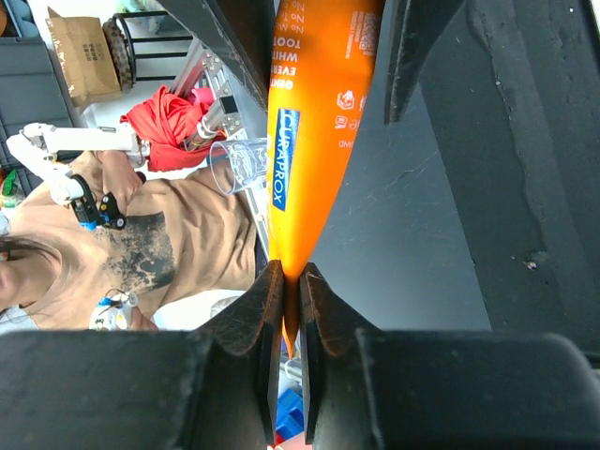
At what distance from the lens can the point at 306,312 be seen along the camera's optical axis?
3.59 inches

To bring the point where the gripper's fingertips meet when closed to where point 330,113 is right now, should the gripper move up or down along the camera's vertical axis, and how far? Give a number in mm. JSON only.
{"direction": "up", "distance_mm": 52}

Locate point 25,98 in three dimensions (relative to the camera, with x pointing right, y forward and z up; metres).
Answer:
(-1.354, 1.814, 0.621)

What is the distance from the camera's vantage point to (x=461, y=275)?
0.377m

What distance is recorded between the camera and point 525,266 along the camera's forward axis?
0.319 m

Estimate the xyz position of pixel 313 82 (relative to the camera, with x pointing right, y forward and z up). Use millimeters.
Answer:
(5, 109, 42)

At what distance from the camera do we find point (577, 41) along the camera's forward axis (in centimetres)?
24.5

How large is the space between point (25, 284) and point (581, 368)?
1.024 metres

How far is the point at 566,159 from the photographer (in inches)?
10.63

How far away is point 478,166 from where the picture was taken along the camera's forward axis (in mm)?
327

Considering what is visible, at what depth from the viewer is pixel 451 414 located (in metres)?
0.029

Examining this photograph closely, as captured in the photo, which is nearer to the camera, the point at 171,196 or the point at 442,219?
the point at 442,219

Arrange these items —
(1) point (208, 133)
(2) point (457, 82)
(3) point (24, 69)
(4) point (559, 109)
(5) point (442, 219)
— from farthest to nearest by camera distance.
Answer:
1. (3) point (24, 69)
2. (1) point (208, 133)
3. (5) point (442, 219)
4. (2) point (457, 82)
5. (4) point (559, 109)

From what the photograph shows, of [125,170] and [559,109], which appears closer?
[559,109]

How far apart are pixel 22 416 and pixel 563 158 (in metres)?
0.333

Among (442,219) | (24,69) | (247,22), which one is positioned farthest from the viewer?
(24,69)

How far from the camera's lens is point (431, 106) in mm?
347

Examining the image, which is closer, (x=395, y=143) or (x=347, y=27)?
(x=347, y=27)

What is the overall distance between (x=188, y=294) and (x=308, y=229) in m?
1.005

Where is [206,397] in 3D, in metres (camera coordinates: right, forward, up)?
(-0.009, 0.038, -0.018)

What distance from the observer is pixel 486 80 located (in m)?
0.299

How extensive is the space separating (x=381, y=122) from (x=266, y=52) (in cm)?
30.9

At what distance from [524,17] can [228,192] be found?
1.530ft

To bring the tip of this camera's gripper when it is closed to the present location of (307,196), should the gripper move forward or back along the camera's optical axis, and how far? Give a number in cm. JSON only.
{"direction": "back", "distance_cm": 3.0}

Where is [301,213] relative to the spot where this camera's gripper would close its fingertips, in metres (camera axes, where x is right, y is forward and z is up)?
(0.004, -0.028, 0.022)

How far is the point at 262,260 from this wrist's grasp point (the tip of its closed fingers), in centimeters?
87.0

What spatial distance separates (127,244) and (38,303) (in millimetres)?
240
